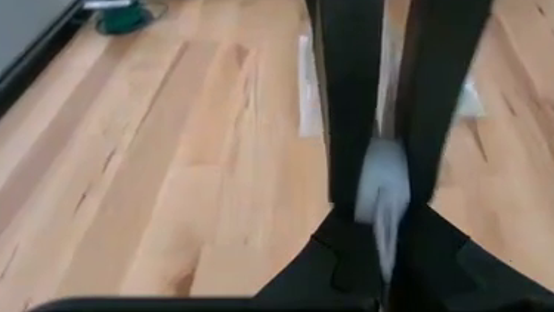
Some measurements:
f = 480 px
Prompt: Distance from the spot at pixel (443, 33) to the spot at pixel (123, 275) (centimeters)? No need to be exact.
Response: ~29 cm

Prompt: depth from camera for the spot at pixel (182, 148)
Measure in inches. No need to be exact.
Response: Looks like 16 in.

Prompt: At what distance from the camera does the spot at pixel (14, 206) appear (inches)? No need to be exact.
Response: It's 15 in away.

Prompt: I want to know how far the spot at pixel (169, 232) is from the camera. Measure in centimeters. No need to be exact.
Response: Depth: 34 cm.

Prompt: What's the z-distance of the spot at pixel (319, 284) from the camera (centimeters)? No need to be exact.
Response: Maybe 6 cm.

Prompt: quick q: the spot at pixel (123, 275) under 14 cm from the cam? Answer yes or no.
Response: No

